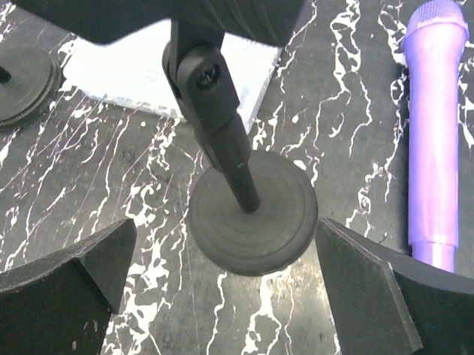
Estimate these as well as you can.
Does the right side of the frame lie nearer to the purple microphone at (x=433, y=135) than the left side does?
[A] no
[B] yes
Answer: B
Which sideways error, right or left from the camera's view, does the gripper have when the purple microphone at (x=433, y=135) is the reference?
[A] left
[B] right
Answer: A
